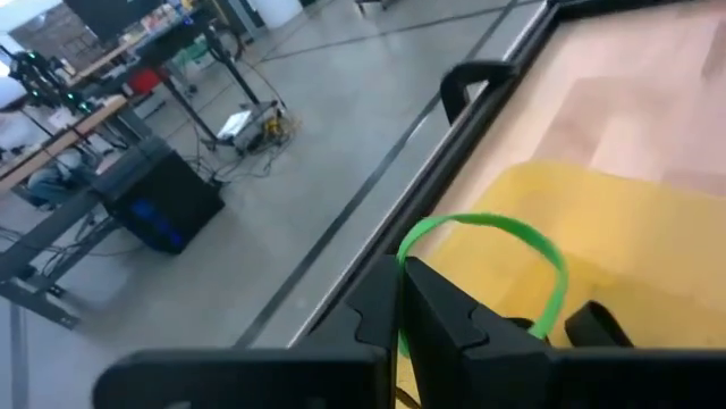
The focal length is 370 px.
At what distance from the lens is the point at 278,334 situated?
1488 mm

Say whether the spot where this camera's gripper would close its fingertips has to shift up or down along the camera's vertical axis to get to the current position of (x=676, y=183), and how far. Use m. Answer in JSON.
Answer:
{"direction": "up", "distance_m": 0.034}

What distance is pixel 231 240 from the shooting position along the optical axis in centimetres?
213.2

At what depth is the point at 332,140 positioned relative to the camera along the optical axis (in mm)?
2447

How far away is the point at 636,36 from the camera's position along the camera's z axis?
0.343 metres

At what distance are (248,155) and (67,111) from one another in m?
1.166

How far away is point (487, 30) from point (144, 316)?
9.187 feet

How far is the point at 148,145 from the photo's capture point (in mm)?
2323

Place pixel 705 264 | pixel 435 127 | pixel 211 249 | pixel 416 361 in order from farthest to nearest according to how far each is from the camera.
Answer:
pixel 211 249
pixel 435 127
pixel 705 264
pixel 416 361

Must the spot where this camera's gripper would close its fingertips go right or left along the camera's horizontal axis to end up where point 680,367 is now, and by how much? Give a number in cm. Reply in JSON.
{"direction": "right", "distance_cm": 2.0}

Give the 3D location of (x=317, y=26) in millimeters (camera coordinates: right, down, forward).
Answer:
(-639, -2355, 4754)

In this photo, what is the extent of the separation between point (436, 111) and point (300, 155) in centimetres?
96.4

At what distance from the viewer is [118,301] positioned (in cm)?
222.6

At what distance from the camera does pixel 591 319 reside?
17.3 centimetres

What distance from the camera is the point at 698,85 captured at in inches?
10.62

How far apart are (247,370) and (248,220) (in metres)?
2.275

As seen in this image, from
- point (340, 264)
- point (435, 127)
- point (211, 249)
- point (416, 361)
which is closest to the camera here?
point (416, 361)

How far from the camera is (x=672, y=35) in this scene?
320 millimetres

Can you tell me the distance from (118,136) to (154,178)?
70.6 cm

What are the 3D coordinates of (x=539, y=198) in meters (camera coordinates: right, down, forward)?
(0.097, -0.006, 0.205)

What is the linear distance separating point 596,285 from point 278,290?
158.9 cm

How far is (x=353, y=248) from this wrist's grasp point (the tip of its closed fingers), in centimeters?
154.0

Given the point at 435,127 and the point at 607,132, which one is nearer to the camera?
the point at 607,132

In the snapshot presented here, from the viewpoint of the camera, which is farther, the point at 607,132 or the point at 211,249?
the point at 211,249

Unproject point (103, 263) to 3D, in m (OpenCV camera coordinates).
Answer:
(-1.965, 0.410, 2.724)

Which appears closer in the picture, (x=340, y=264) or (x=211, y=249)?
(x=340, y=264)

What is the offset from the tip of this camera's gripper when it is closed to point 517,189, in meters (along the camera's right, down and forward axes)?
(0.076, -0.030, 0.099)
